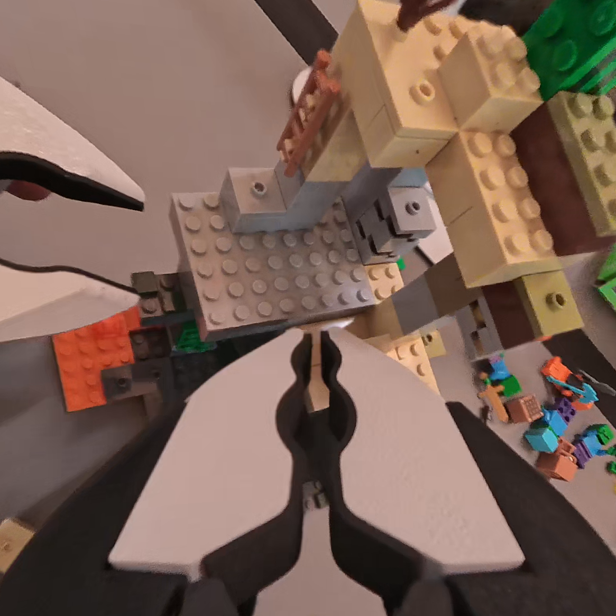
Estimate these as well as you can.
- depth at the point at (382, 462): 0.077 meters
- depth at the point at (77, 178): 0.128 meters
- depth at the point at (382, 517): 0.066 meters
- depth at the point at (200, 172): 0.268 meters
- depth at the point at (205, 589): 0.055 meters
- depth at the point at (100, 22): 0.278 meters
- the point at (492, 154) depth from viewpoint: 0.102 meters
